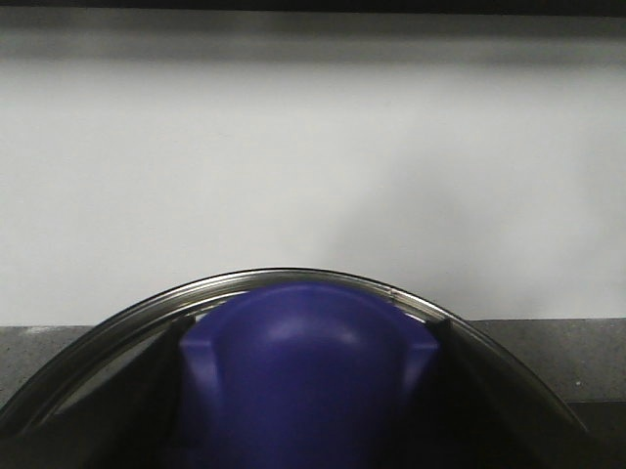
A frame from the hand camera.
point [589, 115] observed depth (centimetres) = 38
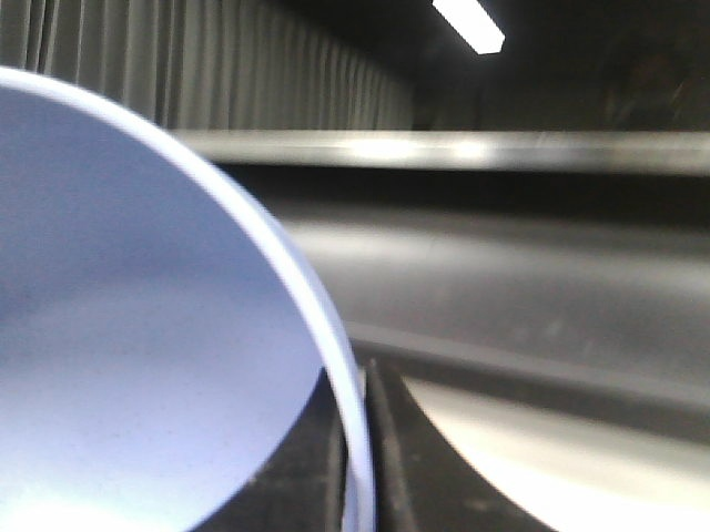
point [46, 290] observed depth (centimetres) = 15
